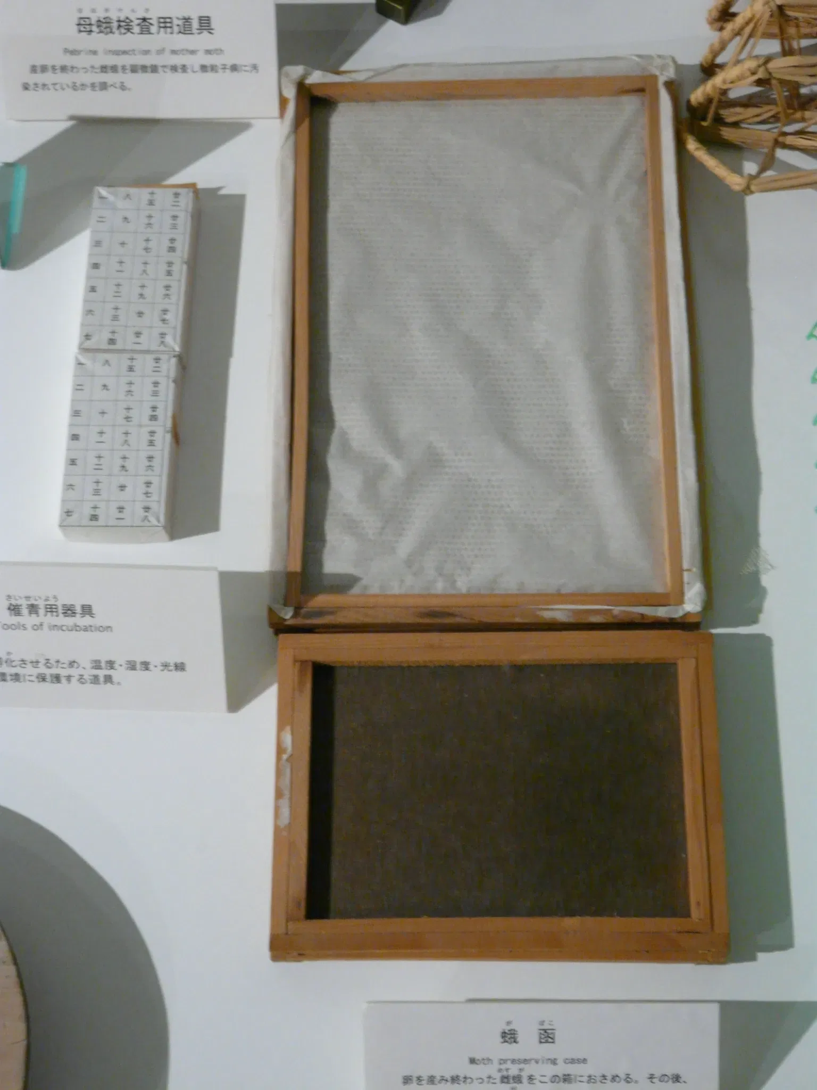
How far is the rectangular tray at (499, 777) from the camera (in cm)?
128.4
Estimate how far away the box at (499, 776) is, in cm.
128.4
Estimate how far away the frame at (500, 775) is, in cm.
128.4
